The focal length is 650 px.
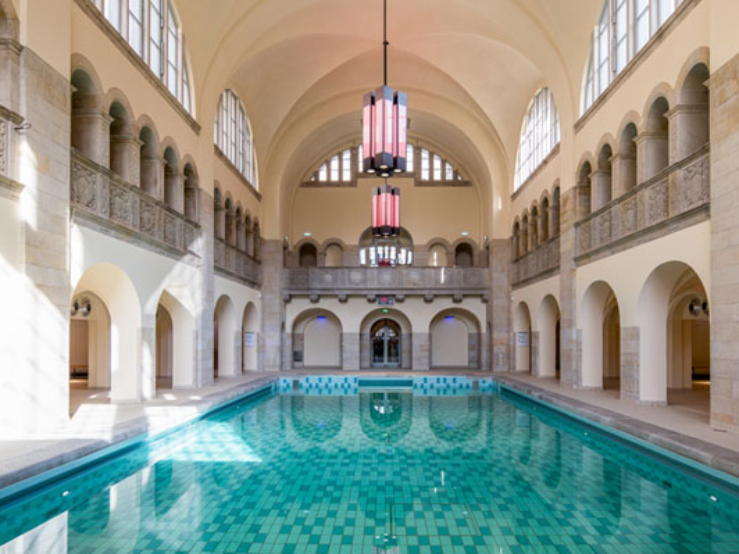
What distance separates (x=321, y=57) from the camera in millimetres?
21683

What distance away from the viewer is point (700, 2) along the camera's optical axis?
10.6m

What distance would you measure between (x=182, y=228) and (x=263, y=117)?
29.4 feet

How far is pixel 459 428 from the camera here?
12.8m

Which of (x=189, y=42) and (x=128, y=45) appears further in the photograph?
(x=189, y=42)

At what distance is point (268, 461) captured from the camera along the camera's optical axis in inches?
367

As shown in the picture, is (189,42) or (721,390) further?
(189,42)

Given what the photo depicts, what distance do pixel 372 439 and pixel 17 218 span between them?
6.68m

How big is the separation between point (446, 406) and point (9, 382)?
10409mm

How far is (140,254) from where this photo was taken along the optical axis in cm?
1382

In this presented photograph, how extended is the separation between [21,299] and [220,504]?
15.2 ft

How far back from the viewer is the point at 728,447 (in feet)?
26.3

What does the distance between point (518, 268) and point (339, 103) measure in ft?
31.7

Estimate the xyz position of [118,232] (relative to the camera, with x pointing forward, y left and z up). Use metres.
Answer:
(12.69, 4.88, 0.87)

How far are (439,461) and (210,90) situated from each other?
41.5 ft

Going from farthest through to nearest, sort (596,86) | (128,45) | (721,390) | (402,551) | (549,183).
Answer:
(549,183) → (596,86) → (128,45) → (721,390) → (402,551)

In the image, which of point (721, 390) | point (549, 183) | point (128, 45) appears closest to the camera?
point (721, 390)

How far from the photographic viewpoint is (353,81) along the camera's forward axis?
24442mm

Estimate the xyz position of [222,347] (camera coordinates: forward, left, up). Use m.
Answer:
(21.90, 4.94, -2.39)

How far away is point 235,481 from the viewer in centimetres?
813

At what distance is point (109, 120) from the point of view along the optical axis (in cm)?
1229

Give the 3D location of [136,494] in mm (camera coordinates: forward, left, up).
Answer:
(7528, 2687, -2521)

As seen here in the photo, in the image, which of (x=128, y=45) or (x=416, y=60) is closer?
(x=128, y=45)
